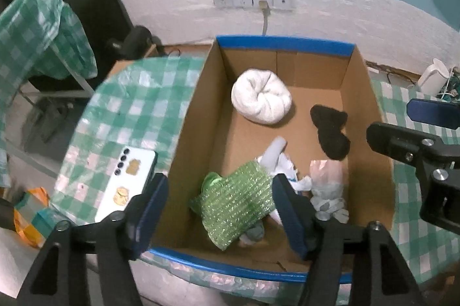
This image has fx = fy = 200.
How wide is the white towel near <260, 96> from the gripper's point of view? Round it. 9 cm
the white towel near <260, 96> or the green sparkly cloth near <231, 203> nearer to camera the green sparkly cloth
